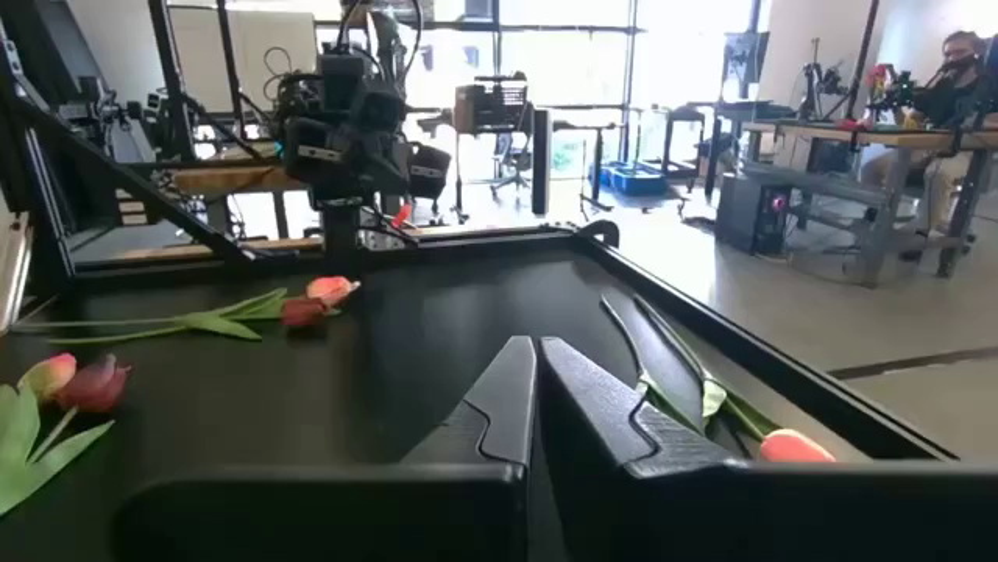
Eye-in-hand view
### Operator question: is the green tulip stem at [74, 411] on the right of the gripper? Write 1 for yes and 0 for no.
0

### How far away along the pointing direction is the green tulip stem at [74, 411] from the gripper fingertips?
22 centimeters

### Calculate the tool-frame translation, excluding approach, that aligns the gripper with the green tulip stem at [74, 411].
left by 33 centimeters, then down by 17 centimeters

